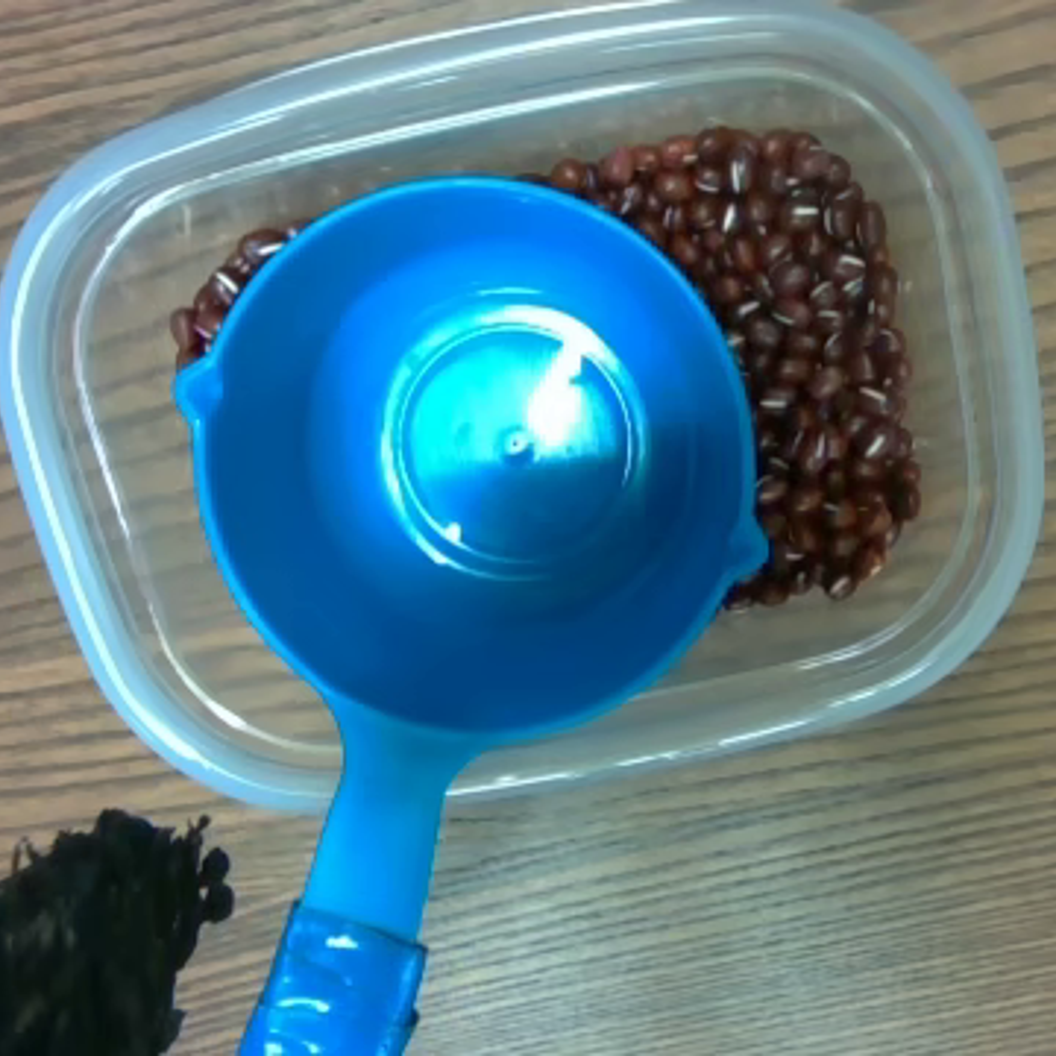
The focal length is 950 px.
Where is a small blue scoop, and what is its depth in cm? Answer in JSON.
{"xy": [464, 400], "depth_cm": 18.1}
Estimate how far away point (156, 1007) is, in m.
0.087
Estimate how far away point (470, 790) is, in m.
0.161
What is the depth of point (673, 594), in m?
0.158
